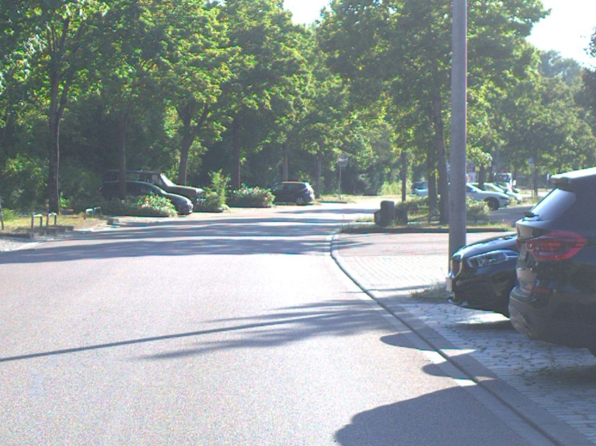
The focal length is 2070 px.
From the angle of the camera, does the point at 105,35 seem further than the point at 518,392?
Yes

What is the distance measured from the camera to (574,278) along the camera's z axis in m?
15.1

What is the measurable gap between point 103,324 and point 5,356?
134 inches

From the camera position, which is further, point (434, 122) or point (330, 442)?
point (434, 122)

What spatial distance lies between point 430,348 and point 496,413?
16.4 ft

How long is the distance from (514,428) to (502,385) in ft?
8.32

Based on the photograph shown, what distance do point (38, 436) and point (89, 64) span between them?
61.1m

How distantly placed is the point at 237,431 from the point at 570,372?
4310 mm

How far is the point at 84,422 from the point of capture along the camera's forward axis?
42.3ft

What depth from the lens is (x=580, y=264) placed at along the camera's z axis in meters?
15.1

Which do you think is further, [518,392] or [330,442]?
[518,392]

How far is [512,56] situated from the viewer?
61.4m

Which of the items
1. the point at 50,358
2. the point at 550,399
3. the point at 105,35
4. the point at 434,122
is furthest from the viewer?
the point at 434,122

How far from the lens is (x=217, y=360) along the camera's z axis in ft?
56.3

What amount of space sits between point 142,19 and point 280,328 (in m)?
51.2

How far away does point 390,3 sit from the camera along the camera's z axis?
6223cm

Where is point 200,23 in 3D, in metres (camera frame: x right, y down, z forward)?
(-3.44, -6.99, 72.63)

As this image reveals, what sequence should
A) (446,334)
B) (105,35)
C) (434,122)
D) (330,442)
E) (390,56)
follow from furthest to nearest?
(434,122) → (105,35) → (390,56) → (446,334) → (330,442)

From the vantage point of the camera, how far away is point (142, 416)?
13149mm

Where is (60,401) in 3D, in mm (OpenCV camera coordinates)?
(-1617, 1206, 14018)

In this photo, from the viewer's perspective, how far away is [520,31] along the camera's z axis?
75.7 metres

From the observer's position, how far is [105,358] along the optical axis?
17211mm

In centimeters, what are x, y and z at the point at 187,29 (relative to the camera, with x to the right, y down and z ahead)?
(-377, -657, 7061)
